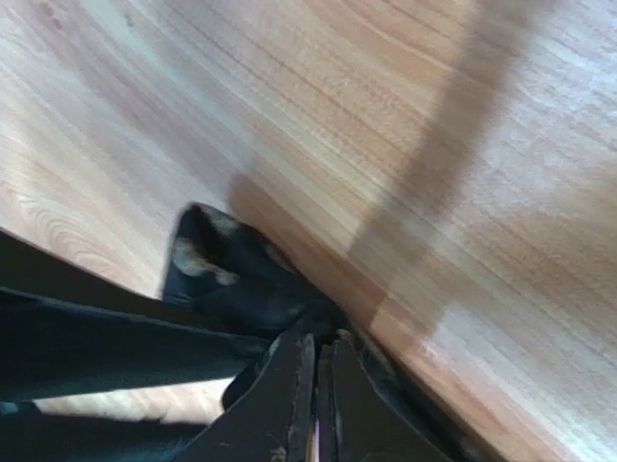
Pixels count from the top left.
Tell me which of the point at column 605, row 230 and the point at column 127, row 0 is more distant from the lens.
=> the point at column 127, row 0
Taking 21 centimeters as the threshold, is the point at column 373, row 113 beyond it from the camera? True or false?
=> false
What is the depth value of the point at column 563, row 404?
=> 13.5 centimeters
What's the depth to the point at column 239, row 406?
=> 10.1 centimeters
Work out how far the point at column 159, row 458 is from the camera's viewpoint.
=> 13.7 centimeters
